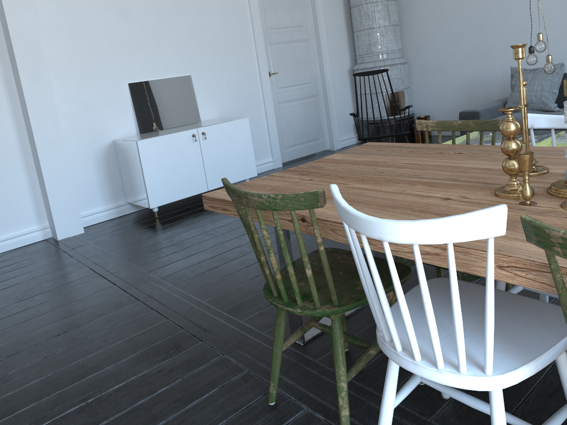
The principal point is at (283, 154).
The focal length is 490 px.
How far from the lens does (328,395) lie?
67.7 inches

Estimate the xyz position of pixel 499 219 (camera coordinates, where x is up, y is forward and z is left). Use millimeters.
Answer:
(-122, 912, -404)

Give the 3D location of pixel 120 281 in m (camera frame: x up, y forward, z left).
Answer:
(-0.80, 3.06, 1.02)

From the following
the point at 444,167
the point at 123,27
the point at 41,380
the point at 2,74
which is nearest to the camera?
the point at 444,167

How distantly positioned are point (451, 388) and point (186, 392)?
1010mm

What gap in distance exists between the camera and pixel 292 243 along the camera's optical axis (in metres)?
3.28

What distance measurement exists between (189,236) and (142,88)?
1.78 meters

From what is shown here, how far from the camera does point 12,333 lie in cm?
257

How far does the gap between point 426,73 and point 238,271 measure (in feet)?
14.7

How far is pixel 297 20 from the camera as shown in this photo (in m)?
6.13

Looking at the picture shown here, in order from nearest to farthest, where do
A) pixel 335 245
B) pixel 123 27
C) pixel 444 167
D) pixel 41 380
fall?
1. pixel 444 167
2. pixel 41 380
3. pixel 335 245
4. pixel 123 27

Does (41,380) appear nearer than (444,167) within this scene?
No

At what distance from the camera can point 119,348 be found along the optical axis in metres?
2.26

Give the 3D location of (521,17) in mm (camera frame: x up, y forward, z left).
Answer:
(1508, 5387, -2627)

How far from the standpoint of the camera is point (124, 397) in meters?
1.89

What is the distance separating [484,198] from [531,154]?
0.19 m

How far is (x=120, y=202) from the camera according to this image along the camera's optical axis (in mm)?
4710

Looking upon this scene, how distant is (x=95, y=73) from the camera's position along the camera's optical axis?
4510 millimetres

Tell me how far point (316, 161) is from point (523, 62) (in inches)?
166

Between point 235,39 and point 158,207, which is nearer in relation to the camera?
point 158,207

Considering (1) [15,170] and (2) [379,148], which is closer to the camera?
(2) [379,148]

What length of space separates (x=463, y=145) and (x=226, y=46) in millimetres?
3775

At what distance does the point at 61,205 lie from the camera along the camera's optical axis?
417cm
